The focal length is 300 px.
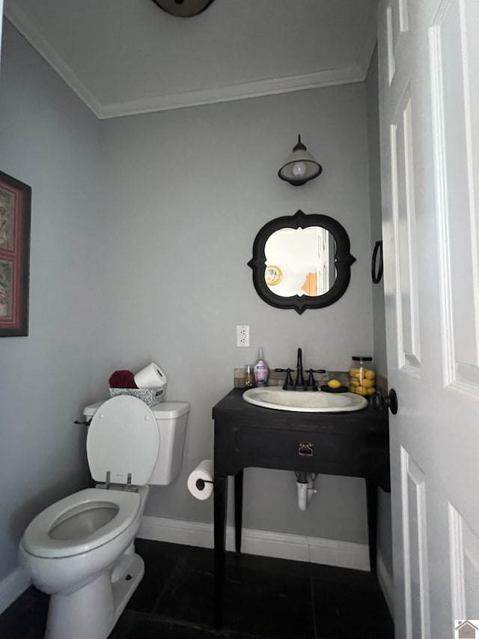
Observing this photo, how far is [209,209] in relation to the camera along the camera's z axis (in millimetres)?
1748

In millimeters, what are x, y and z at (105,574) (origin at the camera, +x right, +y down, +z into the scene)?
(-528, 1002, 1168)

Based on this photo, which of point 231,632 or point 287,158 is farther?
point 287,158

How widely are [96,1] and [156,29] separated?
258mm

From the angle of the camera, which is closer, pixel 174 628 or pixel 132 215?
pixel 174 628

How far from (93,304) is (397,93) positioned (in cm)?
175

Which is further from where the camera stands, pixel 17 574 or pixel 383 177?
pixel 17 574

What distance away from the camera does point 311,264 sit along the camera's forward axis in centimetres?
162

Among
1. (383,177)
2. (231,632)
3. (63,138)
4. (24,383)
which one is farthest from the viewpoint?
(63,138)

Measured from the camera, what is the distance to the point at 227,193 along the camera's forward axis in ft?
5.68

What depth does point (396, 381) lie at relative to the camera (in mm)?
804

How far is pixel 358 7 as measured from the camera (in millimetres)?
1320

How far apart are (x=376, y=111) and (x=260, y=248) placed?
32.7 inches

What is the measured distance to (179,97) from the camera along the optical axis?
1.78 meters

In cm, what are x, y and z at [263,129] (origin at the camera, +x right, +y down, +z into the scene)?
(14, -109, 171)

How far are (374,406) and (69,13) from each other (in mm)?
2080

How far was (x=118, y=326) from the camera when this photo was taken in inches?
72.1

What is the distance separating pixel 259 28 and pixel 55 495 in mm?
2497

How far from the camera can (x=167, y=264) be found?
1782 mm

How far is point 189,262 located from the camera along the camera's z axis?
175 centimetres

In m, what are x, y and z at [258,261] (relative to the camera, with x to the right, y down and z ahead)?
(0.11, -0.32, 1.65)

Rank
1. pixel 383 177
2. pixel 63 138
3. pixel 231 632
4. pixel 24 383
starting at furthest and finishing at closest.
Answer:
pixel 63 138
pixel 24 383
pixel 231 632
pixel 383 177

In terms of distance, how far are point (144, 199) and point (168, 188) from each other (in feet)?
0.55
